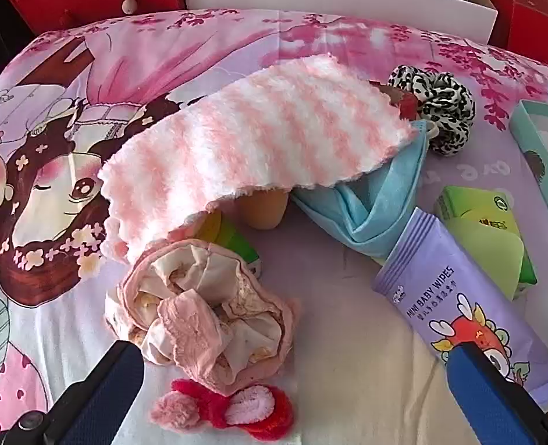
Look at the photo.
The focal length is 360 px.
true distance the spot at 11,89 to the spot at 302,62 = 12.7 inches
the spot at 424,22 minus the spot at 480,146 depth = 4.9 inches
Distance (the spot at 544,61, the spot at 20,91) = 26.7 inches
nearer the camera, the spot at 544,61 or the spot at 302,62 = the spot at 302,62
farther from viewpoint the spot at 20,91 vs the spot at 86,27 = the spot at 86,27
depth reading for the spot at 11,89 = 11.7 inches
